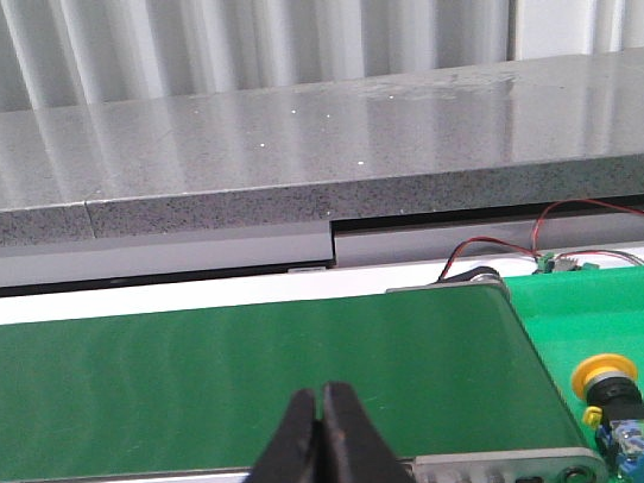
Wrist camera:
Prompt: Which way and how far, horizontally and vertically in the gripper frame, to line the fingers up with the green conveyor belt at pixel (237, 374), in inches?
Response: 1.9 in to the left, 3.9 in down

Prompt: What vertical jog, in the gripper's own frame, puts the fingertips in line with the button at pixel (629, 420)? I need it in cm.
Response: 11.7 cm down

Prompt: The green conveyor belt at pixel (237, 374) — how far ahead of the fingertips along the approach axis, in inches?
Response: 7.4 in

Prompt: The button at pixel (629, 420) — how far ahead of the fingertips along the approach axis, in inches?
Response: 6.9 in

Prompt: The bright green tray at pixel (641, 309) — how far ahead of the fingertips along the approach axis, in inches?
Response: 12.7 in

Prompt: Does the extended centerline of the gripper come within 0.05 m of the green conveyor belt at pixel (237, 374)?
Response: nope

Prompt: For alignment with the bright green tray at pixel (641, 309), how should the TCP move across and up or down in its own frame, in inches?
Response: 9.7 in to the right, 4.6 in down

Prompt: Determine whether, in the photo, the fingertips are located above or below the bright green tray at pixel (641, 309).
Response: below

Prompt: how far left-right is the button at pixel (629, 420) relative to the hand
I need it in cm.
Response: 16.5 cm to the right

